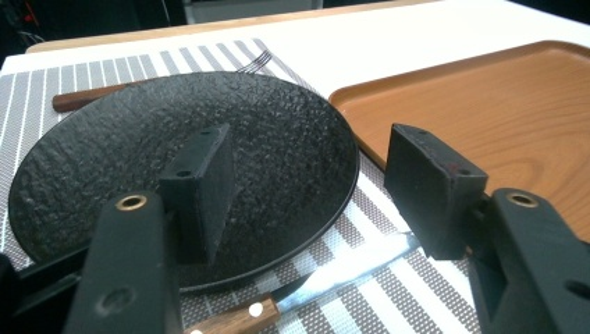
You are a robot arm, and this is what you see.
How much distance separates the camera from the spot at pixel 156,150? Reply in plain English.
The spot at pixel 156,150 appears at a camera distance of 20.8 centimetres.

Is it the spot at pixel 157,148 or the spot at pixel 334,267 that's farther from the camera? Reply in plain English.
Seen from the camera, of the spot at pixel 157,148 and the spot at pixel 334,267 the further one is the spot at pixel 157,148.

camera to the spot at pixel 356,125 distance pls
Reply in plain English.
Looking through the camera, the spot at pixel 356,125 is about 24.6 centimetres away.

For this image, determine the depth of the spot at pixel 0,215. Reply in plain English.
Along the camera's viewing axis, the spot at pixel 0,215 is 17.9 centimetres out.

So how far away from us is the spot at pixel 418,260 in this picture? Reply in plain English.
The distance between the lens and the spot at pixel 418,260 is 16.3 centimetres.

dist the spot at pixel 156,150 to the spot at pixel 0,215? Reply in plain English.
Measured point to point, the spot at pixel 156,150 and the spot at pixel 0,215 are 9.3 centimetres apart.

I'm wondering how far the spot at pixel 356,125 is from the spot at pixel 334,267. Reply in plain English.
Measured point to point, the spot at pixel 334,267 and the spot at pixel 356,125 are 12.8 centimetres apart.

